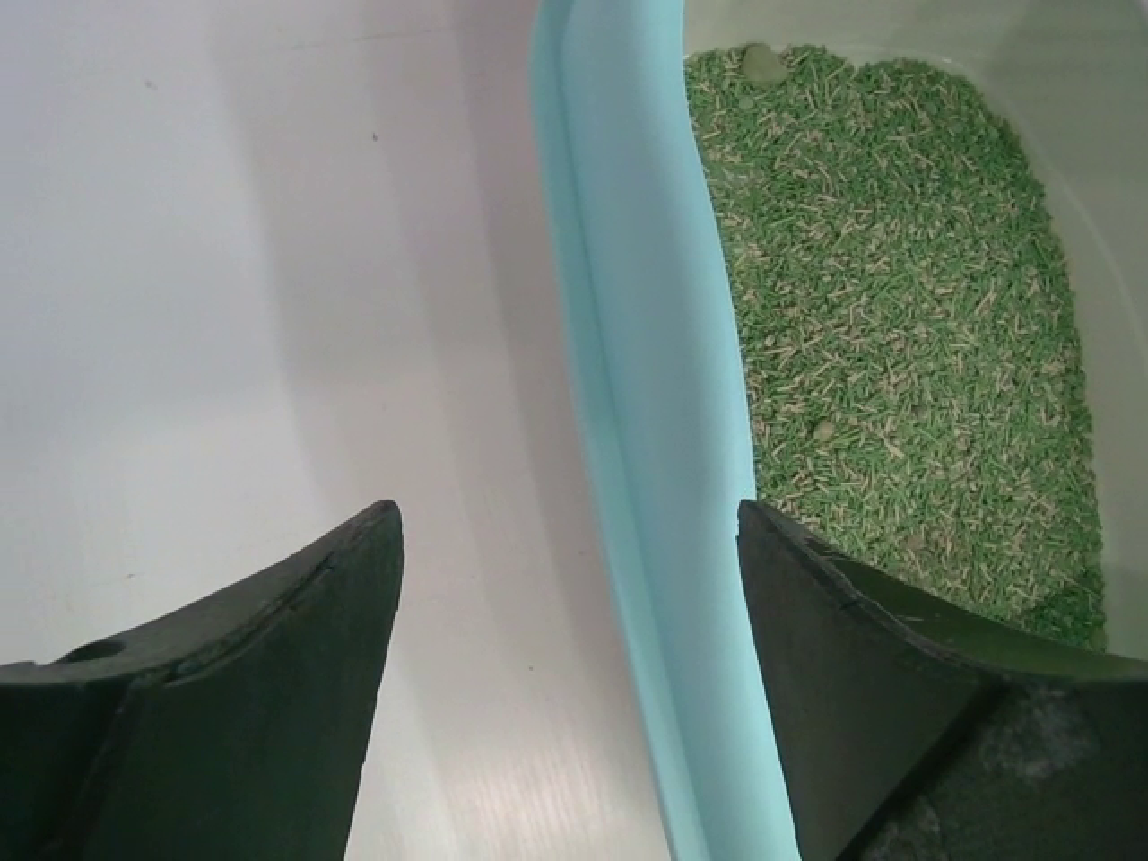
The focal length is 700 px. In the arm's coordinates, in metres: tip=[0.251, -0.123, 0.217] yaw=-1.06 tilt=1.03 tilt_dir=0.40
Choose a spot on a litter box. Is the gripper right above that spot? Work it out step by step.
Litter box: pixel (1059, 63)
Where the gripper would land: (502, 528)
Gap right in the picture ≈ 0.302 m
Gap up in the picture ≈ 0.255 m
Picture right, in the arm's axes = (cos(yaw), sin(yaw)) = (cos(-1.06), sin(-1.06)) = (0.489, -0.872)
Picture up, in the arm's axes = (-sin(yaw), cos(yaw)) = (0.872, 0.489)
Move = gap right * picture right + gap up * picture up = 0.302 * (0.489, -0.872) + 0.255 * (0.872, 0.489) = (0.370, -0.139) m
Goal = tip + move = (0.251, -0.123) + (0.370, -0.139) = (0.621, -0.262) m
Length of the move = sqrt(0.370^2 + (-0.139)^2) = 0.395 m
Lined up (within 0.02 m)? 0.395 >= 0.02, so no
